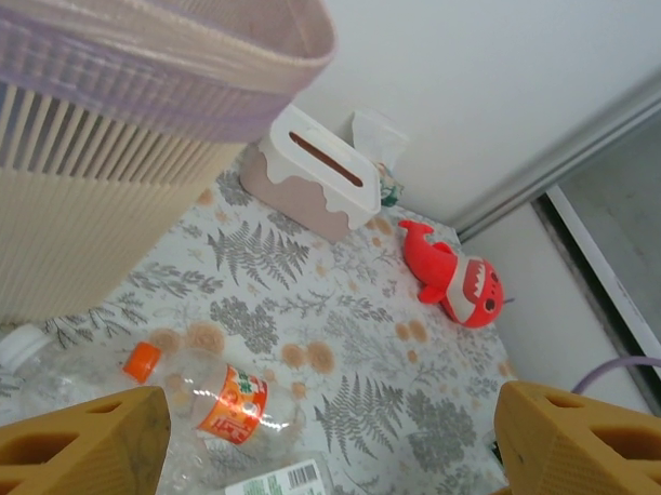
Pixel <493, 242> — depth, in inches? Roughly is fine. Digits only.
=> 40
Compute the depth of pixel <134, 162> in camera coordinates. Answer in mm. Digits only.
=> 203
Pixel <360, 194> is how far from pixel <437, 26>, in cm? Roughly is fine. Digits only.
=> 27
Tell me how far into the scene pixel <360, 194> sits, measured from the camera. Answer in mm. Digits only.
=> 602
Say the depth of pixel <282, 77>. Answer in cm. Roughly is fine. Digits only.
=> 19
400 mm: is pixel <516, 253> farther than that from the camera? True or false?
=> True.
